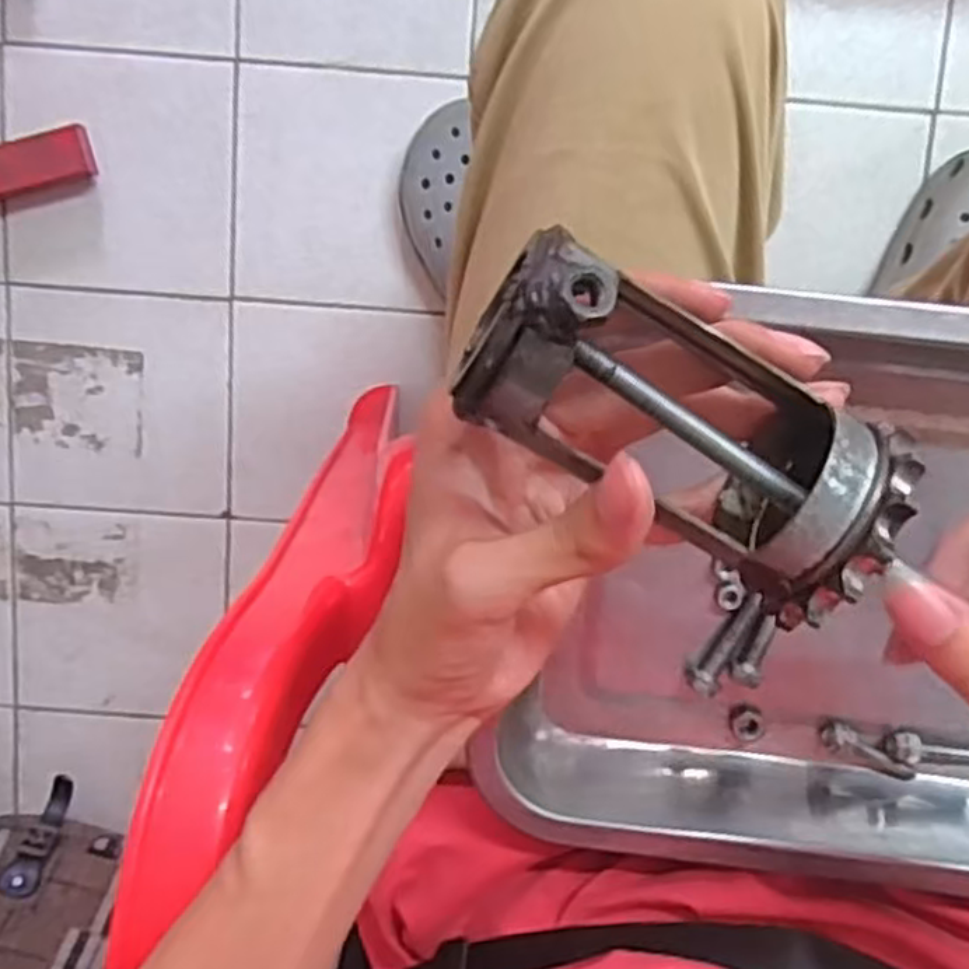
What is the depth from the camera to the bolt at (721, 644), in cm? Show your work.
Edges: (764, 601), (692, 688)
Real size parallel to the image plane: about 4.4 cm
Size in the image = sqrt((764 - 692)^2 + (688 - 601)^2) = 113 px
Focal length: about 980 px
Distance from the camera = focal length * real size / size in the image = 980 * 4.4 / 113 = 38.2 cm
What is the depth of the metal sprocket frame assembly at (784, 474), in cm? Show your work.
Edges: (488, 308), (889, 562)
Real size parallel to the image plane: about 11.4 cm
Size in the image = sqrt((889 - 488)^2 + (562 - 308)^2) = 475 px
Distance from the camera = focal length * real size / size in the image = 980 * 11.4 / 475 = 23.5 cm
